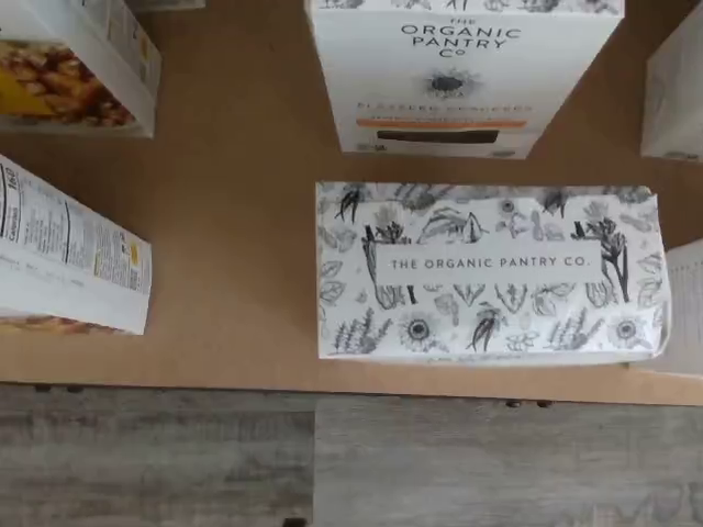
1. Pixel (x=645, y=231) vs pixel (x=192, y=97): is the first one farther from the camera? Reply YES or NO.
NO
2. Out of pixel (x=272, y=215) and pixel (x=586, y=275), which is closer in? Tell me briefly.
Depth-wise, of pixel (x=272, y=215) and pixel (x=586, y=275), the nearer is pixel (x=586, y=275).
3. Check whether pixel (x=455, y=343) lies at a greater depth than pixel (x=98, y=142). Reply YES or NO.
NO
